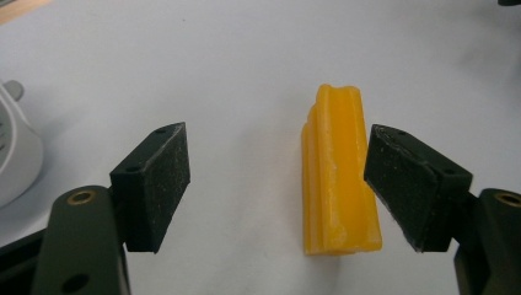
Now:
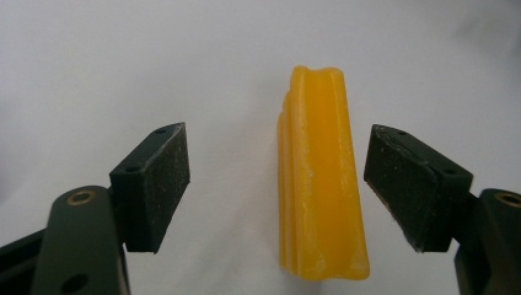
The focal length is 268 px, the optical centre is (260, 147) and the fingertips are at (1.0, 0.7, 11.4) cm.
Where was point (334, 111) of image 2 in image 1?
[353, 119]
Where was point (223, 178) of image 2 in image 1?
[252, 178]
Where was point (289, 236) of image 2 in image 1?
[314, 221]
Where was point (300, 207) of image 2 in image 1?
[326, 192]
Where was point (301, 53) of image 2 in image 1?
[323, 76]
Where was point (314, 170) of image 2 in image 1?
[337, 164]
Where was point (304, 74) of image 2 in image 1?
[328, 90]
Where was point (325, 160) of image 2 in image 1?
[345, 157]
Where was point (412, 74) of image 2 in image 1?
[419, 94]
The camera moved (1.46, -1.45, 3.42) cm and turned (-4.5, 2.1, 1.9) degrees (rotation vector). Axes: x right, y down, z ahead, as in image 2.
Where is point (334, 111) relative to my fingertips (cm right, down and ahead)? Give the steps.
Match in image 1: (353, 119)
Lens distortion: small
Without the rotation = (353, 119) rotated by (4.5, -2.1, -1.9) degrees = (342, 95)
Shift in y = 95 - 111 = -16 px
Pixels from centre = 95 - 147 = -52 px
Depth = (focal length × move down - pixels from centre × move ahead) / shift = (268 × (-1.45) - (-52) × 3.42) / (-16) = (-388.6 - (-177.84)) / (-16) = -210.76 / (-16) = 13.2 cm
Right of the camera = (x - centre x) × depth / focal length = (334 - 260) × 13.2 / 268 = 3.6 cm
Down from the camera = (y - centre y) × depth / focal length = (111 - 147) × 13.2 / 268 = -1.8 cm
Offset = (right, down, depth) - fingertips = (3.6, -1.8, 13.2) - (1.0, 0.7, 11.4) = (2.6, -2.5, 1.8) cm
Between the fingers? no
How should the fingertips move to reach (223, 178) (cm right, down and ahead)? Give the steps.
Match in image 1: (252, 178)
Lens distortion: small
Without the rotation = (252, 178) rotated by (4.5, -2.1, -1.9) degrees = (243, 157)
Shift in y = 157 - 178 = -21 px
Pixels from centre = 157 - 147 = 10 px
Depth = (focal length × move down - pixels from centre × move ahead) / shift = (268 × (-1.45) - 10 × 3.42) / (-21) = (-388.6 - 34.2) / (-21) = -422.8 / (-21) = 20.1 cm
Right of the camera = (x - centre x) × depth / focal length = (223 - 260) × 20.1 / 268 = -2.8 cm
Down from the camera = (y - centre y) × depth / focal length = (178 - 147) × 20.1 / 268 = 2.3 cm
Offset = (right, down, depth) - fingertips = (-2.8, 2.3, 20.1) - (1.0, 0.7, 11.4) = (-3.8, 1.6, 8.7) cm
Between the fingers? no
